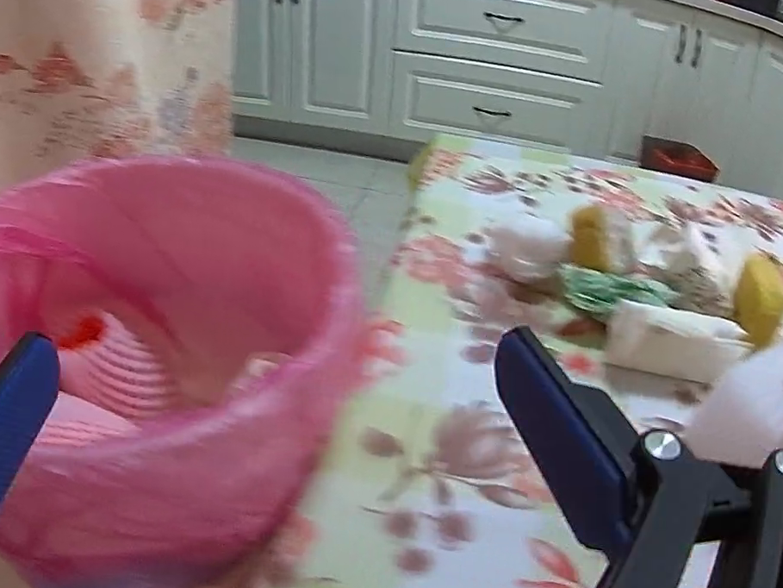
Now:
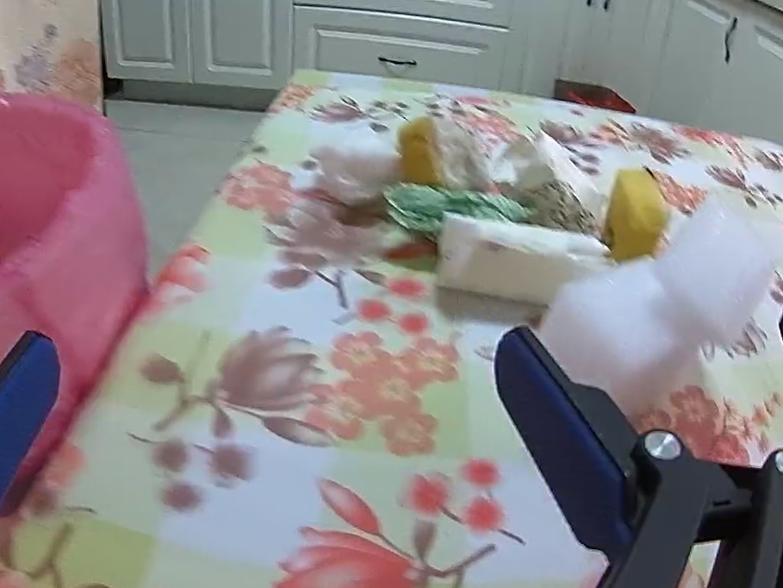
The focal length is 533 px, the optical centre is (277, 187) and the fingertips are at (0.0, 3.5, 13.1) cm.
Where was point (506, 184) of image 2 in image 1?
[656, 268]
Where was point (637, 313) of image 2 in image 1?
[778, 392]
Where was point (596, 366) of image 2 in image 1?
[746, 439]
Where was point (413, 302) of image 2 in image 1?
[586, 377]
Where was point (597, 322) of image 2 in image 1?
[750, 401]
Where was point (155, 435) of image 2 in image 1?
[384, 506]
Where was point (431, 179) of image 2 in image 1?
[597, 263]
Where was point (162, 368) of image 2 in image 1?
[381, 441]
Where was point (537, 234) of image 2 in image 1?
[691, 319]
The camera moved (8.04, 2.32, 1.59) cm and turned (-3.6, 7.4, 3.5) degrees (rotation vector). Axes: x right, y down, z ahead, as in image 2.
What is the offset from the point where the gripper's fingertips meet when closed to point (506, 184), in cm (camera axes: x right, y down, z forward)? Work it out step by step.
Same point in image 1: (656, 268)
Lens distortion: too large to triangulate
Depth ~ 32.0 cm
Right of the camera ~ 14.8 cm
Down from the camera ~ -0.2 cm
Offset = (right, down, depth) - fingertips = (14.8, -0.2, 32.0) - (0.0, 3.5, 13.1) = (14.8, -3.7, 18.9) cm
Between the fingers? no
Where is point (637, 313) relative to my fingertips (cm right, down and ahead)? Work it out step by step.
Same point in image 1: (778, 392)
Lens distortion: too large to triangulate
Depth ~ 17.4 cm
Right of the camera ~ 14.5 cm
Down from the camera ~ 5.0 cm
Offset = (right, down, depth) - fingertips = (14.5, 5.0, 17.4) - (0.0, 3.5, 13.1) = (14.5, 1.5, 4.3) cm
Between the fingers? no
